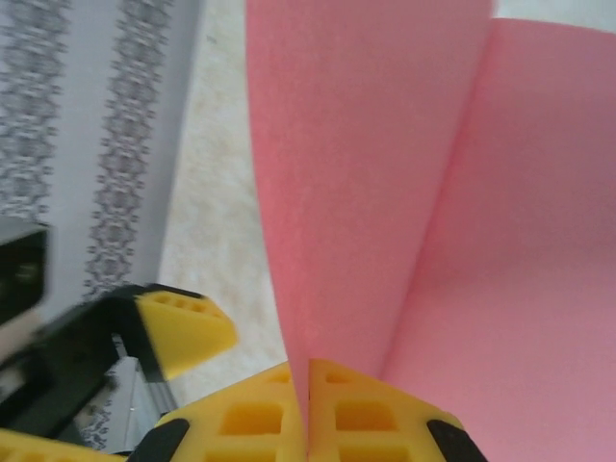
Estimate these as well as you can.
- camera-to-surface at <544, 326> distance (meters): 0.156
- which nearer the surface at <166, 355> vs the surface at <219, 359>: surface at <166, 355>
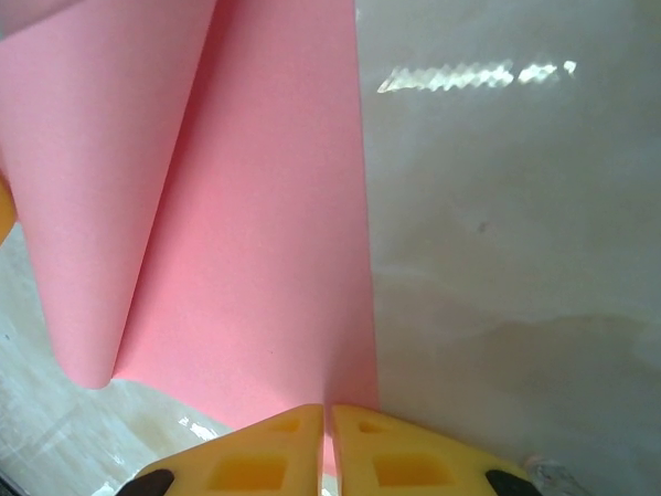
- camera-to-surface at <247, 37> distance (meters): 0.067
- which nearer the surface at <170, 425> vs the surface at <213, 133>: surface at <213, 133>
